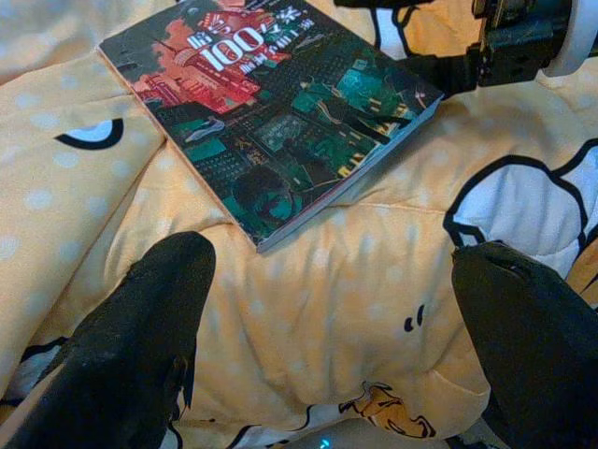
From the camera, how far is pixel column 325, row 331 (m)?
0.251 m
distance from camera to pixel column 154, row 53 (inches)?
10.7 in
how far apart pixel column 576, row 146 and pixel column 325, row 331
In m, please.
0.213 m
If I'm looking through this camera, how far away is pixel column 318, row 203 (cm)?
22.5 cm
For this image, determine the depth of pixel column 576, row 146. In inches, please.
10.3 in
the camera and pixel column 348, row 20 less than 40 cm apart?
yes
